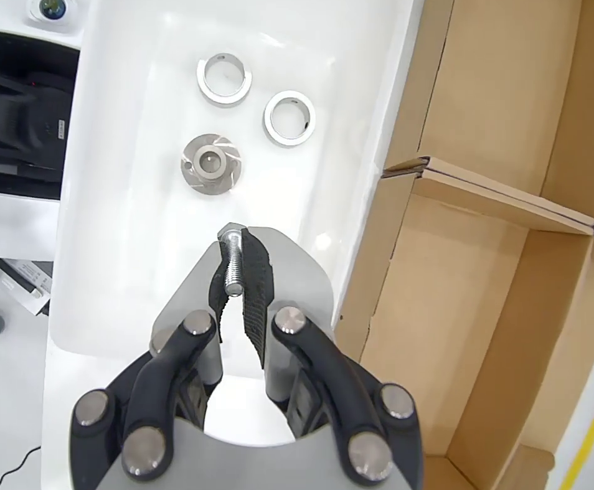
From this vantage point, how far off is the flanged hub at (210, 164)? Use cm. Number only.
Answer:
26.9
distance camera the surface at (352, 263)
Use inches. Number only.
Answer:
12.8
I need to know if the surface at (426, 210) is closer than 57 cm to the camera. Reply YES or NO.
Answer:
YES
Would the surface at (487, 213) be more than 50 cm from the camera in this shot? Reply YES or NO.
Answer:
NO
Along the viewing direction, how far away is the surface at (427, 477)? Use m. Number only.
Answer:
0.346
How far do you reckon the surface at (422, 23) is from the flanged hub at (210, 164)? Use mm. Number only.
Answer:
245
